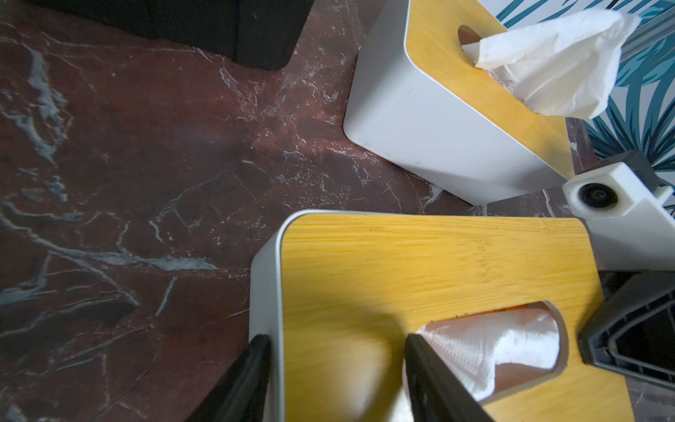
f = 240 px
the spot at pixel (452, 20) distance from viewpoint (cm) = 18.6
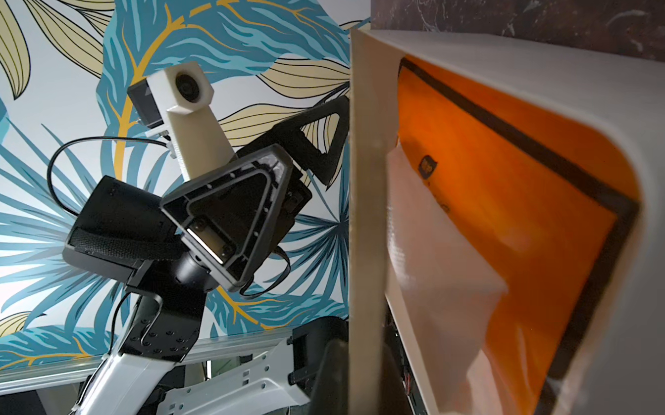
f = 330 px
the spot at pixel (137, 203) distance from viewpoint (cm) = 27.9
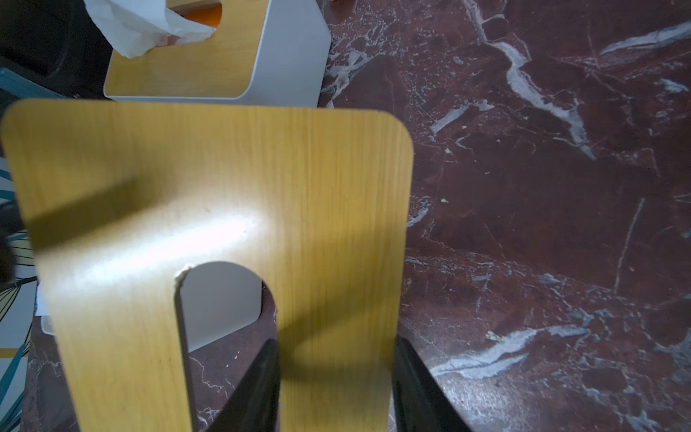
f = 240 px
the spot at pixel (419, 343) distance from viewpoint (cm) = 19.8
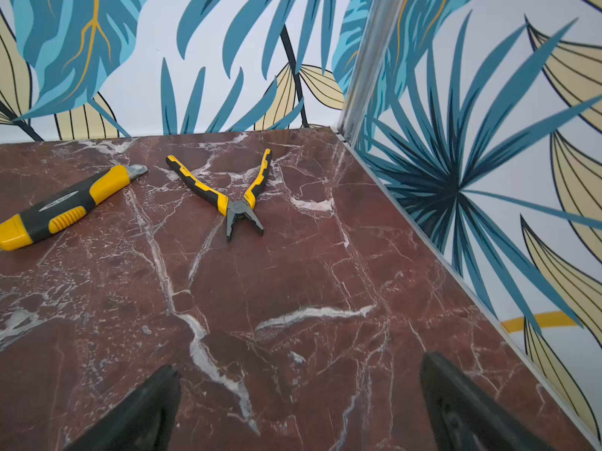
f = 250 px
the spot at pixel (295, 310) distance from viewpoint (cm) = 25.9
